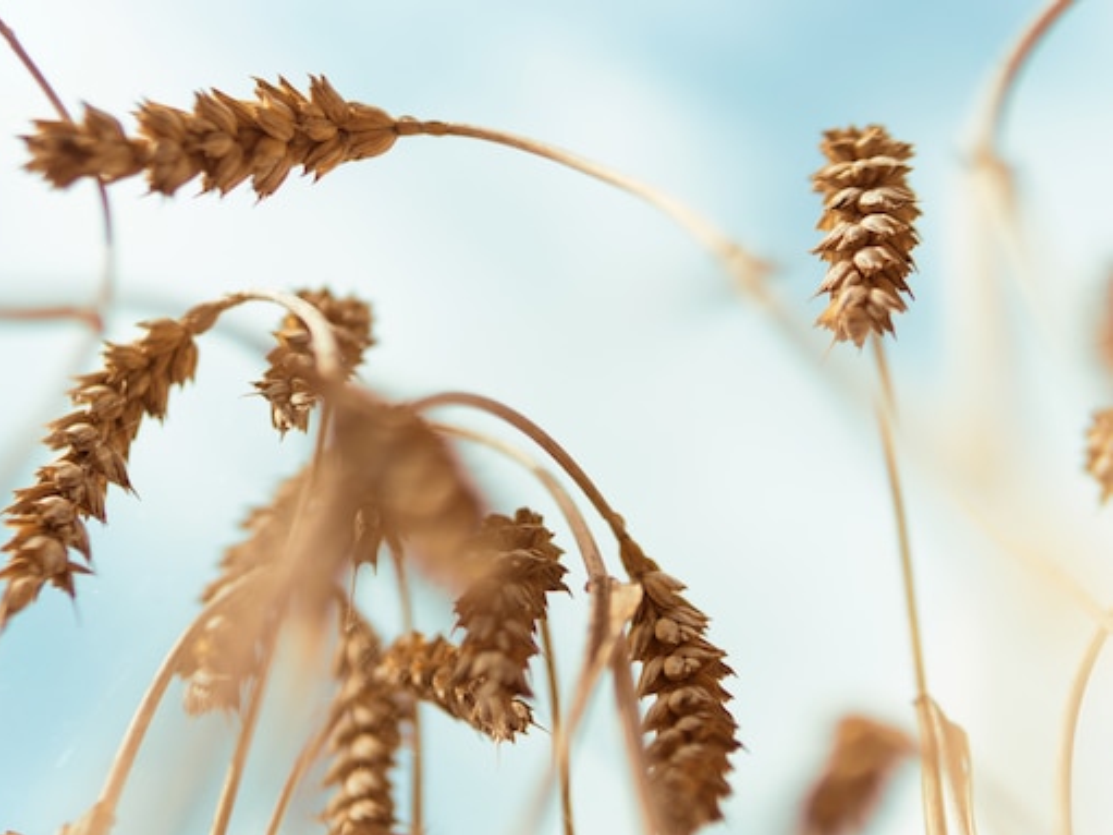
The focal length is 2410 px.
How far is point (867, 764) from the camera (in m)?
0.584
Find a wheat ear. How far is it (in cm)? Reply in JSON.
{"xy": [109, 443], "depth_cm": 53.8}
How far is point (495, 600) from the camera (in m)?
0.482
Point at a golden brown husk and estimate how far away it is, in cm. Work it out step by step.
Location: (216, 138)
Edges: (29, 155), (395, 125)
Size in the image = sqrt((395 - 29)**2 + (155 - 125)**2) = 367 px
Physical size ~ 7.7 cm
Depth = focal length * physical size / size in the image = 2410 * 7.7 / 367 = 50.6 cm
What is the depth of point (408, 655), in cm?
59.7
